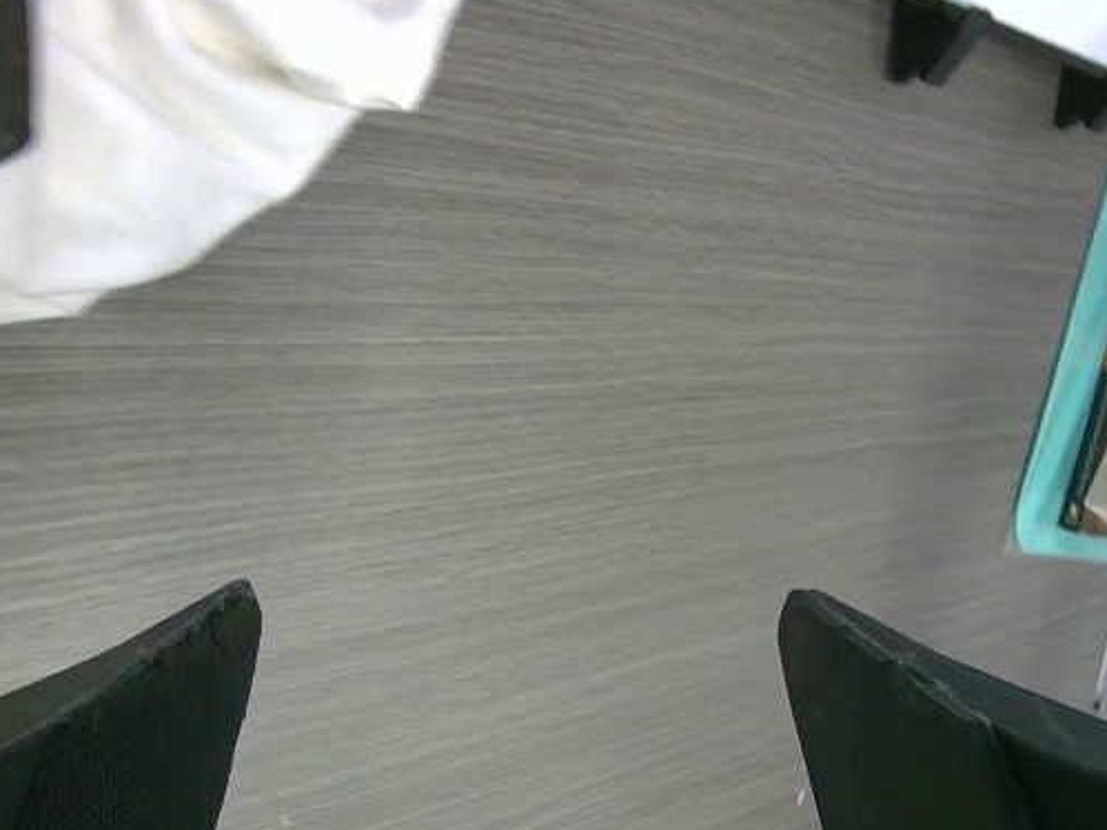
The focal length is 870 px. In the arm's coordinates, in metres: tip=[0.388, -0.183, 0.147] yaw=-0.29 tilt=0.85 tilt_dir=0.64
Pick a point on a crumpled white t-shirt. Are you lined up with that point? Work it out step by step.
Crumpled white t-shirt: pixel (167, 109)
Where the gripper would land if lowered straight down: (275, 465)
Gap right in the picture ≈ -0.027 m
Gap up in the picture ≈ 0.091 m
Picture right, in the arm's axes = (cos(yaw), sin(yaw)) = (cos(-0.29), sin(-0.29)) = (0.958, -0.286)
Picture up, in the arm's axes = (-sin(yaw), cos(yaw)) = (0.286, 0.958)
Move = gap right × picture right + gap up × picture up = -0.027 × (0.958, -0.286) + 0.091 × (0.286, 0.958) = (0.000, 0.095) m
New position = tip + move = (0.388, -0.183) + (0.000, 0.095) = (0.388, -0.088) m
Distance to move = √(0.000² + 0.095²) = 0.095 m
Lined up (within 0.02 m)? 0.095 ≥ 0.02, so no
